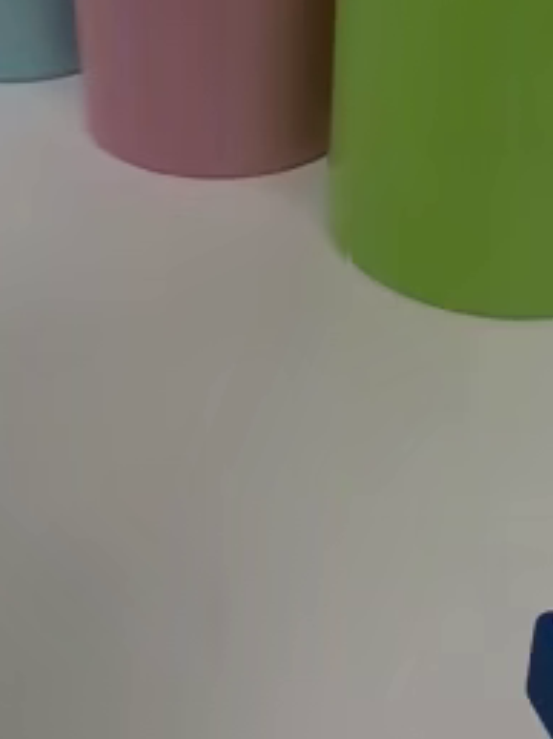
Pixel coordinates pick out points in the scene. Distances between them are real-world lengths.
> distance pixel (15,259) and pixel (124,545)
approximately 18.6 cm
> How far is it from pixel (531,419) over to pixel (296,645)?
approximately 14.0 cm
> Estimate the distance that separates pixel (382,539) and pixel (362,282).
approximately 15.1 cm
